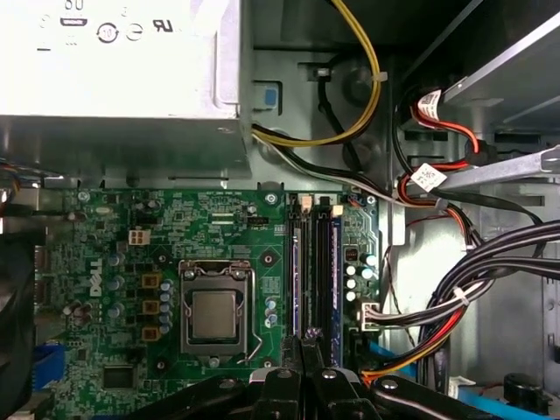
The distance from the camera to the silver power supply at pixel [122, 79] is 10.7 centimetres.
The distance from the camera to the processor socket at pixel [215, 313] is 24.0 centimetres.
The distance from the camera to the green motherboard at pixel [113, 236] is 24.5 centimetres.
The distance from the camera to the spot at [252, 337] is 24.6 centimetres.
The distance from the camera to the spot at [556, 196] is 21.7 centimetres.
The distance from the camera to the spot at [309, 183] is 26.1 centimetres.
